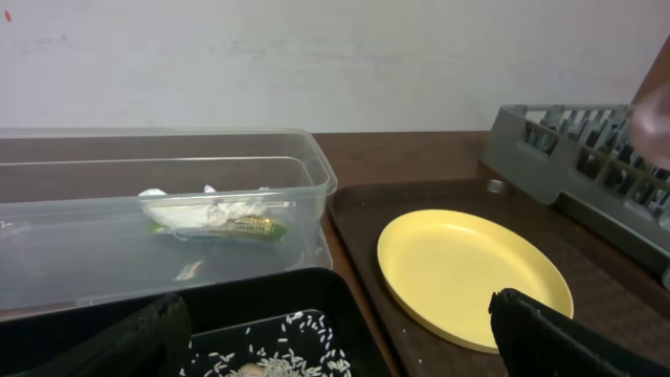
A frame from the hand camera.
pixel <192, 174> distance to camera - 14.3 inches
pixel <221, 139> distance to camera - 14.0 inches
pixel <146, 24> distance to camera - 18.2 inches
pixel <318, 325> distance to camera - 10.9 inches
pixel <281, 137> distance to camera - 14.3 inches
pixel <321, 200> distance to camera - 11.0 inches
